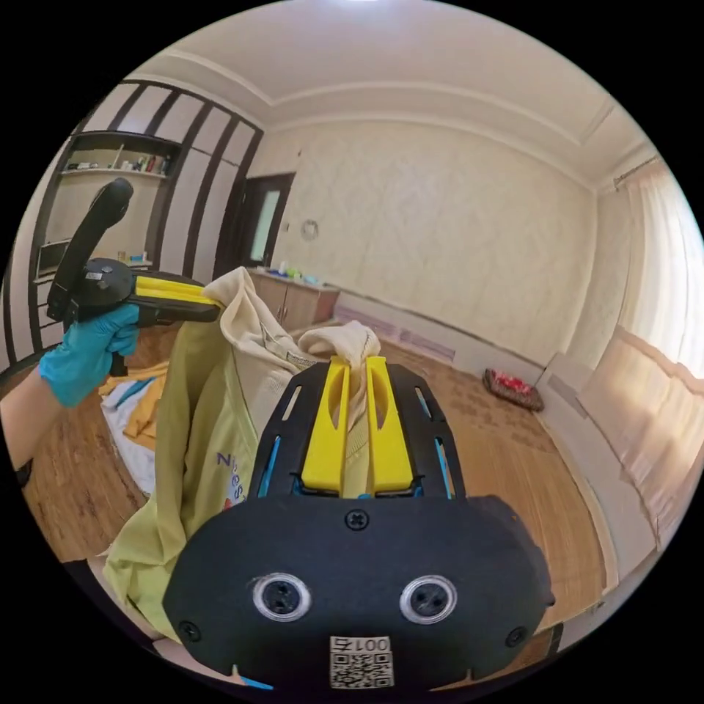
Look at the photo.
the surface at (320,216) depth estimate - 2.247 meters
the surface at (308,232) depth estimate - 2.360 meters
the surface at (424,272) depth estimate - 2.048 meters
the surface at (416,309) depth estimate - 2.187 meters
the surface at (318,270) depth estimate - 2.452 meters
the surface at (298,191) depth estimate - 2.231 meters
